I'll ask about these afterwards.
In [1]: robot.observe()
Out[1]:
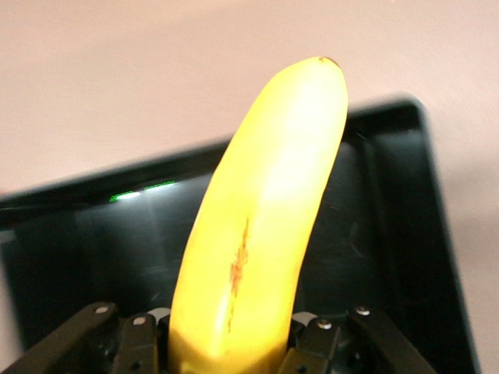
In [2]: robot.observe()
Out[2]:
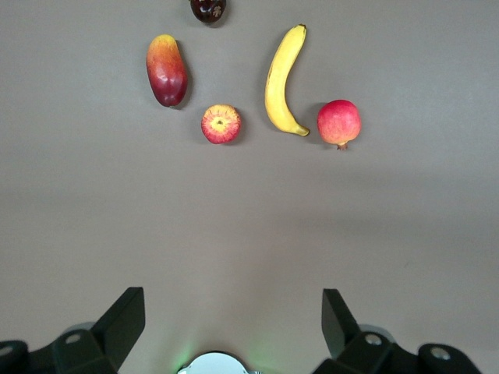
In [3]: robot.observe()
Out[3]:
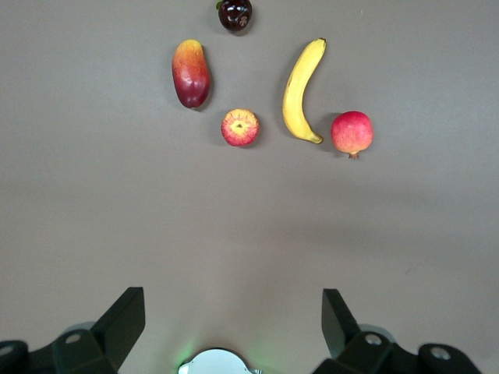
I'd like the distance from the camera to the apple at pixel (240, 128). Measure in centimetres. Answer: 54.9 cm.
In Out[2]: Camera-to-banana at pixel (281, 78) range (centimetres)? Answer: 52.7 cm.
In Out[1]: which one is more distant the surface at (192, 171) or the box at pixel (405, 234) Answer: The surface at (192, 171).
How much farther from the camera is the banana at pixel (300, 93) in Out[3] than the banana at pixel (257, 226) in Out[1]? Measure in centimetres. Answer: 45.6 cm.
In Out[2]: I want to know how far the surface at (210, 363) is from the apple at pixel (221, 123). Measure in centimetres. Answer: 52.8 cm.
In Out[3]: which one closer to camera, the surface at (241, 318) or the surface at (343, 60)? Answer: The surface at (343, 60).
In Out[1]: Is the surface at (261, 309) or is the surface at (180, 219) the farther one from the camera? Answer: The surface at (180, 219).
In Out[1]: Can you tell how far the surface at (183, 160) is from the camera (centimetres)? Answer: 22.4 cm.
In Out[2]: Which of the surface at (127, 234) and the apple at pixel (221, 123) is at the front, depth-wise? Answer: The apple at pixel (221, 123).
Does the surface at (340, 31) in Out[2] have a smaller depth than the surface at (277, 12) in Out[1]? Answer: No.
